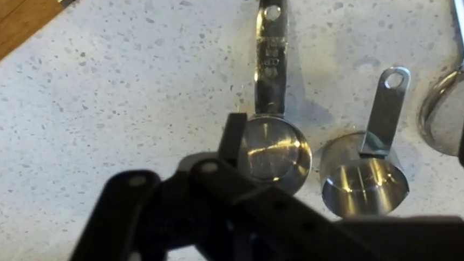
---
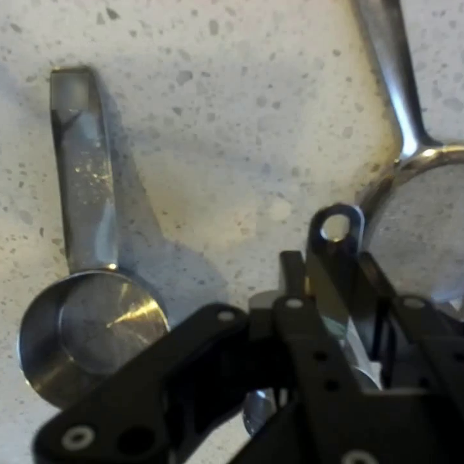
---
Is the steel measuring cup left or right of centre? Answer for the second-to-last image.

Right.

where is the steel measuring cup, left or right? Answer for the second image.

Left.

